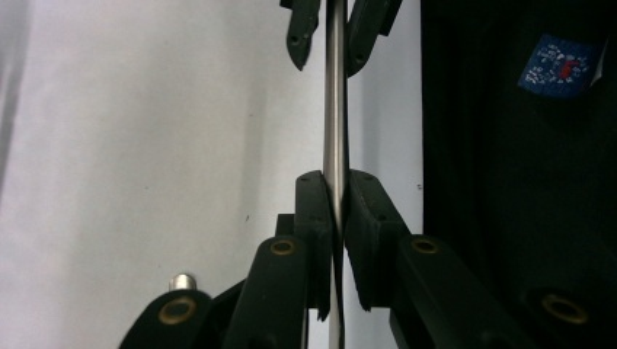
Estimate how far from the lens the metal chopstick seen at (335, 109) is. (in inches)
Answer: 4
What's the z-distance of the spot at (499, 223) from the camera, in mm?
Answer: 199
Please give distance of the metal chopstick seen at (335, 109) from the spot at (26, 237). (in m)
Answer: 0.19
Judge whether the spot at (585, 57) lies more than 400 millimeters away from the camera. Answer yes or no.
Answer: no
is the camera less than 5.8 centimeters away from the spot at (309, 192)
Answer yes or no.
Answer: no
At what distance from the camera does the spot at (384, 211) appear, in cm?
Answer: 8
